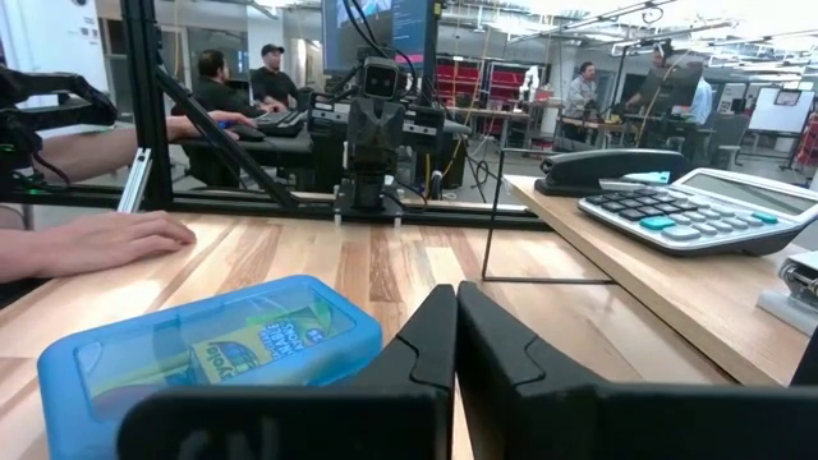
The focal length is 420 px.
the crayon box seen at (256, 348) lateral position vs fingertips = 127 mm to the left
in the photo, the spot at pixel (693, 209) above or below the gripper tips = above
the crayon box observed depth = 306 mm
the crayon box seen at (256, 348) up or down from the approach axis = down
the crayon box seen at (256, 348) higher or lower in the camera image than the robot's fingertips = lower
